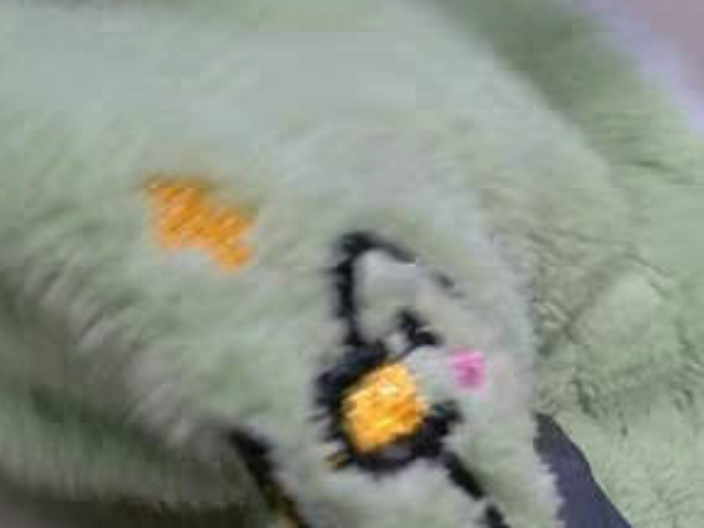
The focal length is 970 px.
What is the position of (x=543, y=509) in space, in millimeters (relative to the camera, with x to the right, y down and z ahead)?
(13, 16, 63)

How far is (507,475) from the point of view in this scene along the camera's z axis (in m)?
0.063

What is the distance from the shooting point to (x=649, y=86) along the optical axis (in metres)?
0.132

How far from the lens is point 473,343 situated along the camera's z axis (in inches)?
2.58

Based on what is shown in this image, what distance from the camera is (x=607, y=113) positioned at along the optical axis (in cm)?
12.4

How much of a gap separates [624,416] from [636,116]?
41mm

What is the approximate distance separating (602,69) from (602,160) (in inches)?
0.71

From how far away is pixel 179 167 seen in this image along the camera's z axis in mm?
69

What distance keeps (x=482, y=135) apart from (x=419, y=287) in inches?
1.41

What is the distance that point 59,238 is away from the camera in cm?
6.8

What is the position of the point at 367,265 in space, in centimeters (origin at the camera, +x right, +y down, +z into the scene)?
(0.1, 0.0, 6.6)

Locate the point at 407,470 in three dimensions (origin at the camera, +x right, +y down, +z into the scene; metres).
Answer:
(0.003, 0.013, 0.060)

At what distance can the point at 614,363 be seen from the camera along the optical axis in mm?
107

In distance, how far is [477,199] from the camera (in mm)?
89

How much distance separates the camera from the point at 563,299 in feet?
0.339
